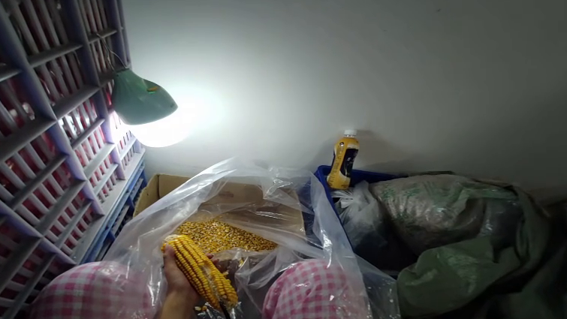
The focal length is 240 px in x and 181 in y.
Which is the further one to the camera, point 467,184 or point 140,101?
point 467,184

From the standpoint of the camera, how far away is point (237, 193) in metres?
0.770

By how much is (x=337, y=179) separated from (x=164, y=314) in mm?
576

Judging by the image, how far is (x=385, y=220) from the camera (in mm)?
669

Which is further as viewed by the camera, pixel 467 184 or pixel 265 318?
pixel 467 184

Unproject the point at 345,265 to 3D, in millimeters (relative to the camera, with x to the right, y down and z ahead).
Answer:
(91, 203, 323)

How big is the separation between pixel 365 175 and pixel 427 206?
280 mm

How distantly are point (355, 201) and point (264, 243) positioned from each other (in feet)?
1.164

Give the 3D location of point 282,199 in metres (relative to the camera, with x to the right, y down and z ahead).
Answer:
(-0.004, 0.152, 0.669)

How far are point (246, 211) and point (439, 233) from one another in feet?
1.710

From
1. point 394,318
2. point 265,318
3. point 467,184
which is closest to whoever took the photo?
point 394,318

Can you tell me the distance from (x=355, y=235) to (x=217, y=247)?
414mm

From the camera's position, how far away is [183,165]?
72.7 centimetres

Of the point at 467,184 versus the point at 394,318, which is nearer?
the point at 394,318

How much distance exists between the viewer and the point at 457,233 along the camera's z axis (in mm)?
562

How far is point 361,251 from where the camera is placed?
698mm

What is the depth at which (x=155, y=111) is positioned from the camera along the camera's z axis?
1.252 feet

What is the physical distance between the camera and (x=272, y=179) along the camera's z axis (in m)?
0.671

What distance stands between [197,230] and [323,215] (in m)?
0.484

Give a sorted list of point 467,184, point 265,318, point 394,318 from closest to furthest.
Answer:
point 394,318
point 265,318
point 467,184

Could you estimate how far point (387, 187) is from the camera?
28.78 inches

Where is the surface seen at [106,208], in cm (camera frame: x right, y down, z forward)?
(-33.1, 11.8, 38.8)

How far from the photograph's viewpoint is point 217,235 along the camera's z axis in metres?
0.708
